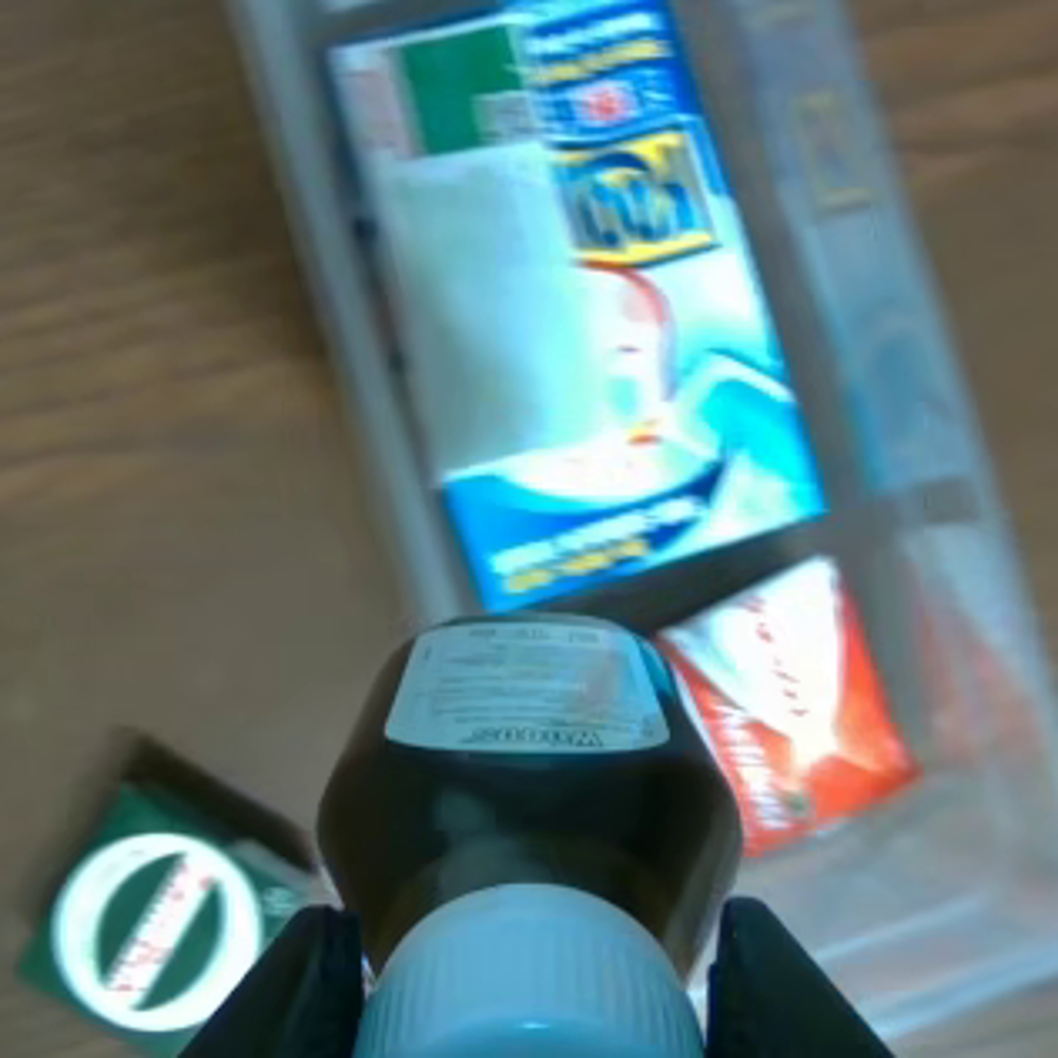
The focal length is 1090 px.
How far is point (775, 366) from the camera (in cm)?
31.5
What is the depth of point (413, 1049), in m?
0.073
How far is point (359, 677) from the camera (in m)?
0.339
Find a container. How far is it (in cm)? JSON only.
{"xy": [677, 85], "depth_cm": 31.3}
